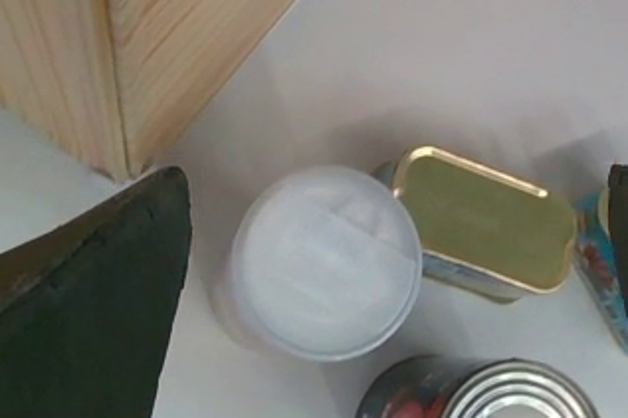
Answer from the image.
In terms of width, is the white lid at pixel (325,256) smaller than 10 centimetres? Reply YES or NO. YES
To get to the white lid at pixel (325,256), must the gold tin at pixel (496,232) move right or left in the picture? left
